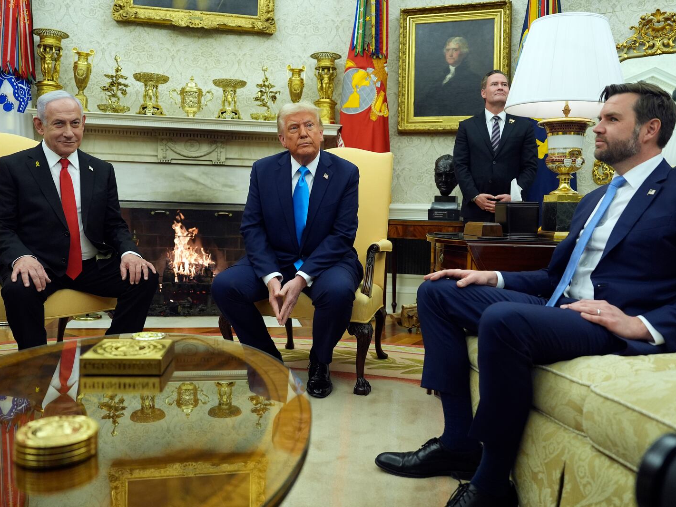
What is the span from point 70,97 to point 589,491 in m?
2.70

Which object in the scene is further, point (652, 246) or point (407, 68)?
point (407, 68)

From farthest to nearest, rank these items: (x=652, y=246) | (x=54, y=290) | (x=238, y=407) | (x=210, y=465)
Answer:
(x=54, y=290) → (x=652, y=246) → (x=238, y=407) → (x=210, y=465)

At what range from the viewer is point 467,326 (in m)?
1.90

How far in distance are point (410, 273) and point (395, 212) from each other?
22.8 inches

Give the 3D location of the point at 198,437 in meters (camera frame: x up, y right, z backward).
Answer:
(-0.38, -0.29, -1.19)

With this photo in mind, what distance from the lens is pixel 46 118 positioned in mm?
2717

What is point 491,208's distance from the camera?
11.8 feet

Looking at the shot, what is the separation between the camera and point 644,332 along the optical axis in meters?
1.54

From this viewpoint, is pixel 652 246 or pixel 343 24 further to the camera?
pixel 343 24

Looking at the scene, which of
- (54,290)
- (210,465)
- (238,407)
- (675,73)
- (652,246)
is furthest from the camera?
(675,73)

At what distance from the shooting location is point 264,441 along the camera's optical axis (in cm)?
116

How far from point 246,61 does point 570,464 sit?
4.32 metres

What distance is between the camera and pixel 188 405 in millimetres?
1366

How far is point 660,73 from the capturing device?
14.8 ft

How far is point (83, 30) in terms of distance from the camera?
465 centimetres

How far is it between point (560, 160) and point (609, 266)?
3.46 ft

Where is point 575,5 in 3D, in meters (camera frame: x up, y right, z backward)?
(2.04, 1.96, -4.71)

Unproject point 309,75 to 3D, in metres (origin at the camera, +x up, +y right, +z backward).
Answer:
(1.54, -0.24, -4.94)

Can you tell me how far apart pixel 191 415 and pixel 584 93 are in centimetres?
196

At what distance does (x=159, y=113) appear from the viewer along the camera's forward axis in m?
4.60

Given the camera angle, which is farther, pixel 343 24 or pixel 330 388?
pixel 343 24

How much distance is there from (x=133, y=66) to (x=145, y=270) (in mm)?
2732
